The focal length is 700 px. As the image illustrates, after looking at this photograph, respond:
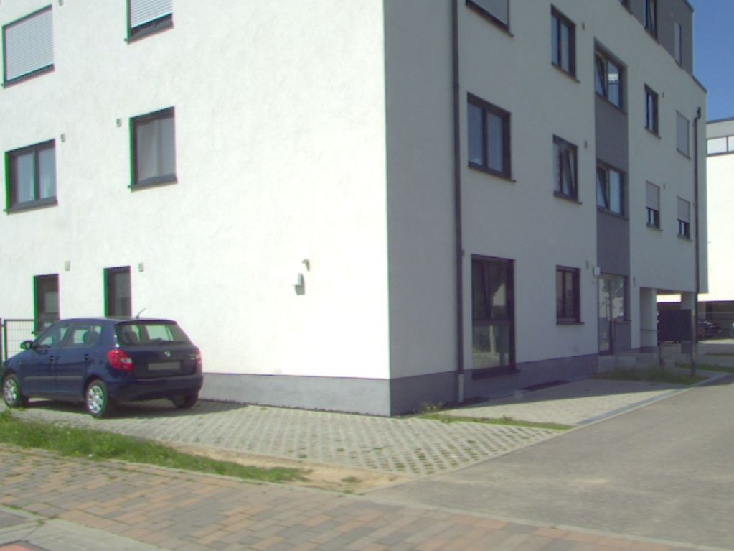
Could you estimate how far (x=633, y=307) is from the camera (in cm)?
1914

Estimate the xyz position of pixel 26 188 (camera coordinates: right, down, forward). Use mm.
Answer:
(-8075, -1967, 19110)

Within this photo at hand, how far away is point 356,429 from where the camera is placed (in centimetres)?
972

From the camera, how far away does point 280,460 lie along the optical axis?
781 centimetres

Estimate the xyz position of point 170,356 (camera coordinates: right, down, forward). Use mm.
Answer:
(-2993, 1240, 11686)

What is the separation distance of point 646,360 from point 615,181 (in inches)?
215

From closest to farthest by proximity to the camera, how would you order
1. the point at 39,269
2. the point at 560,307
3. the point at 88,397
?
the point at 88,397 < the point at 560,307 < the point at 39,269

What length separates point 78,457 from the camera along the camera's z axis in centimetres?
834

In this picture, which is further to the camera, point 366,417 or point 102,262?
point 102,262

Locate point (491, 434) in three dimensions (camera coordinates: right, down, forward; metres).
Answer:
(1.59, 1.96, 8.82)

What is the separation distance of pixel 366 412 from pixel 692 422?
16.4ft

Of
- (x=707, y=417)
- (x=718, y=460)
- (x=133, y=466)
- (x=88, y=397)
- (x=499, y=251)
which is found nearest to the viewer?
(x=718, y=460)

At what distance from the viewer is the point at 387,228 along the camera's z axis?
36.5ft

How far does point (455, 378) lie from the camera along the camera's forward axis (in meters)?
12.2

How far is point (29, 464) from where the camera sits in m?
8.24

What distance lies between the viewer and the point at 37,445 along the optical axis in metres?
9.20

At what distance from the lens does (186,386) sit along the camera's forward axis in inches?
463

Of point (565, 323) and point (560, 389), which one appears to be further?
point (565, 323)

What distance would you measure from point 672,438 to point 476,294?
18.1 ft

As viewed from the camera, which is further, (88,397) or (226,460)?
(88,397)

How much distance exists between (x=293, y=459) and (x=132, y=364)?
180 inches

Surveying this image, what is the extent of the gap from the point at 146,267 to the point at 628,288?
1232 centimetres

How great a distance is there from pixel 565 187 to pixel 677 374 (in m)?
4.93
